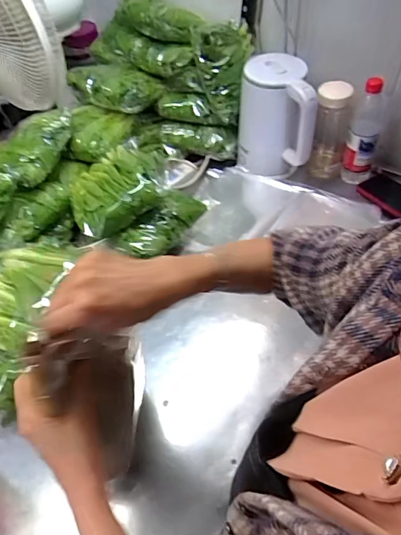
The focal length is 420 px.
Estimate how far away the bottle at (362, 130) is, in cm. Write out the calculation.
Edges: (380, 76), (351, 184)
Actual size ≈ 22.9 cm
Size in the image = √((380 − 351)² + (184 − 76)²) = 112 px
Depth = focal length × actual size / size in the image = 420 × 22.9 / 112 = 85.9 cm
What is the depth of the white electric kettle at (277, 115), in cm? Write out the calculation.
Edges: (281, 52), (271, 176)
Actual size ≈ 26.7 cm
Size in the image = √((281 − 271)² + (176 − 52)²) = 124 px
Depth = focal length × actual size / size in the image = 420 × 26.7 / 124 = 90.4 cm
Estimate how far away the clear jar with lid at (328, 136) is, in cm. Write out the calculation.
Edges: (337, 80), (325, 179)
Actual size ≈ 21.3 cm
Size in the image = √((337 − 325)² + (179 − 80)²) = 100 px
Depth = focal length × actual size / size in the image = 420 × 21.3 / 100 = 89.5 cm
